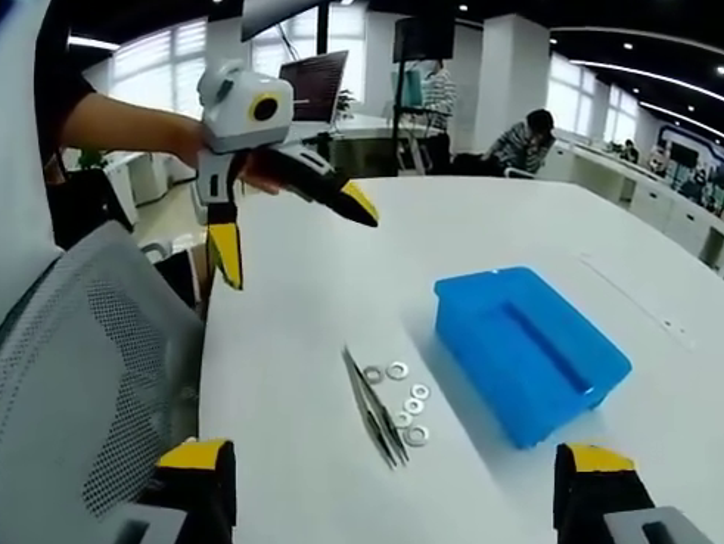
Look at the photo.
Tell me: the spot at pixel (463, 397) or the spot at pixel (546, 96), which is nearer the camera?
The spot at pixel (463, 397).

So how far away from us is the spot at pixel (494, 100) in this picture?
3.64 m.

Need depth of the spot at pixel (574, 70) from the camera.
3.74 m.

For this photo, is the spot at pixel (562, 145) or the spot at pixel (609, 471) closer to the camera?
The spot at pixel (609, 471).

